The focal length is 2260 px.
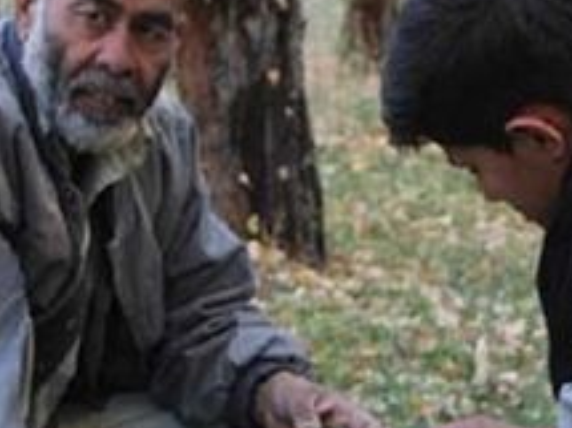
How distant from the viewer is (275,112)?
24.8 ft

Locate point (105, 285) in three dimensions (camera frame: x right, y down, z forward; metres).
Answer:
(-0.31, 0.13, 3.95)

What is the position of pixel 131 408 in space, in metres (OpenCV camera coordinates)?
(-0.28, 0.35, 4.10)

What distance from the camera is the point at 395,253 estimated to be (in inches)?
332

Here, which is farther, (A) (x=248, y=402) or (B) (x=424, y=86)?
(A) (x=248, y=402)

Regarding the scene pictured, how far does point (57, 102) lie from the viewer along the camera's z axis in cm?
366

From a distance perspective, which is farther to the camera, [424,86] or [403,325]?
[403,325]

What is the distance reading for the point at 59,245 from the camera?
3.70 meters

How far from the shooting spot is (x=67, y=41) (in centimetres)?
362

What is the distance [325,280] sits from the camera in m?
7.63

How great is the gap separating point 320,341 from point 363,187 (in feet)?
11.1

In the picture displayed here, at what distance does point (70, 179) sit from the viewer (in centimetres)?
375

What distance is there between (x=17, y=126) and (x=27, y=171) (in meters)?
0.08

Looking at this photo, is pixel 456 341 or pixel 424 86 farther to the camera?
pixel 456 341

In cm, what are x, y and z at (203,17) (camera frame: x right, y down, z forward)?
(-27, -64, 738)

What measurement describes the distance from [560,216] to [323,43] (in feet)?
42.5

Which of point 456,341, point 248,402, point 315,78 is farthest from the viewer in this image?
point 315,78

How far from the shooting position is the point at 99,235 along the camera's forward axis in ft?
12.8

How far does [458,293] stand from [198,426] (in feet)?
12.1

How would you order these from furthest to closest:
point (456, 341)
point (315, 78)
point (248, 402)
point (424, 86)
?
point (315, 78) → point (456, 341) → point (248, 402) → point (424, 86)

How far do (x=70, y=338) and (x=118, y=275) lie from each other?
0.15 meters

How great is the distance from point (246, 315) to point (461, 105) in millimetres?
1278

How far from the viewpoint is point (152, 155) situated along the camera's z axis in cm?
397
